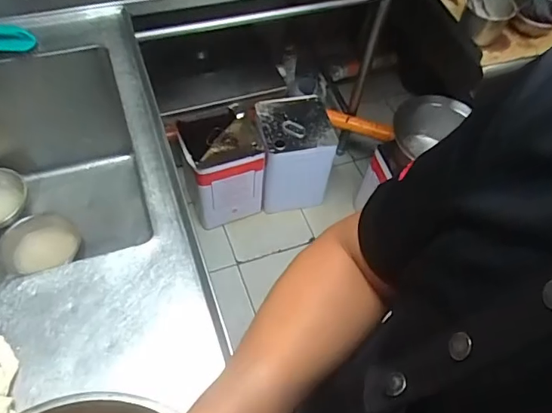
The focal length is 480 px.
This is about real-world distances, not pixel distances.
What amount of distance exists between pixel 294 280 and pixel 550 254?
0.227 metres

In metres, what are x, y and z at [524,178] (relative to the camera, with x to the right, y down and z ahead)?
(0.129, -0.015, 0.245)

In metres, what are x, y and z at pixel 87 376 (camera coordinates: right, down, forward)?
(-0.255, 0.230, 0.647)

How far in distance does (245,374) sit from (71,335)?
42.8 cm

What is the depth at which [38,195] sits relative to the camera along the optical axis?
4.003ft

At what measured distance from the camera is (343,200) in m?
1.943

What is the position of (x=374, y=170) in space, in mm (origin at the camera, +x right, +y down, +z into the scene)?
(346, -125, 1662)

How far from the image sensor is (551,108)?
0.244 m

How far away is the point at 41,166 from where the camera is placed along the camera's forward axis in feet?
4.181

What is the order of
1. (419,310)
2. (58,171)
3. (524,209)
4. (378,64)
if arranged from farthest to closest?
(378,64) > (58,171) > (419,310) > (524,209)

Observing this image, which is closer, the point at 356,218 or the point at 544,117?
the point at 544,117

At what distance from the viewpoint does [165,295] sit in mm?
727

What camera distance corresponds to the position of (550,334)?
0.692ft

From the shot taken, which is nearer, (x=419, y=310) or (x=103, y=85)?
(x=419, y=310)

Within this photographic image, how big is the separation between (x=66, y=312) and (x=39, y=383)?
10.5 centimetres

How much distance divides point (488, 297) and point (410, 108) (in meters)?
1.274

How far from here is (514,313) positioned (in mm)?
228

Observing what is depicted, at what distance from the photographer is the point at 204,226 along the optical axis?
1699 millimetres

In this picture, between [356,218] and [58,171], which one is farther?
[58,171]

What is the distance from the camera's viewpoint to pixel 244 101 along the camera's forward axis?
1630 millimetres

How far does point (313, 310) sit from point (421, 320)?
11.6cm

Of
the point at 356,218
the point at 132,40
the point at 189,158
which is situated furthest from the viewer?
the point at 189,158

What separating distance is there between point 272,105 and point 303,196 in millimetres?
360
